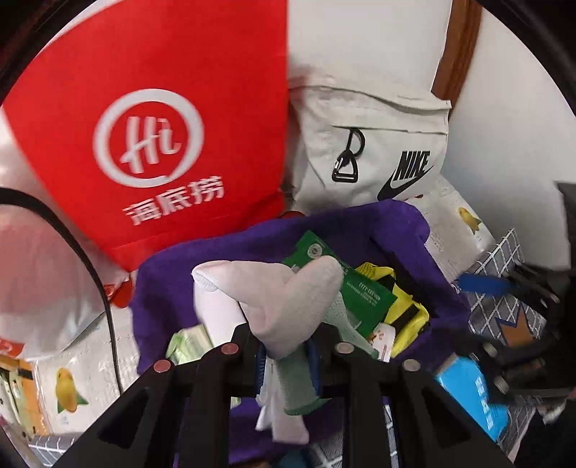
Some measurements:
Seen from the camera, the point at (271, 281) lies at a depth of 9.3 cm.
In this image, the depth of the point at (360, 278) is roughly 21.0 cm.
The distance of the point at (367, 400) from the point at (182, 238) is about 22.6 cm.
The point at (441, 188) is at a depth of 36.7 cm.
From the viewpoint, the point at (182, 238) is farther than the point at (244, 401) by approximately 5.4 cm.
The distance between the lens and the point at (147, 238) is 20.1 cm.
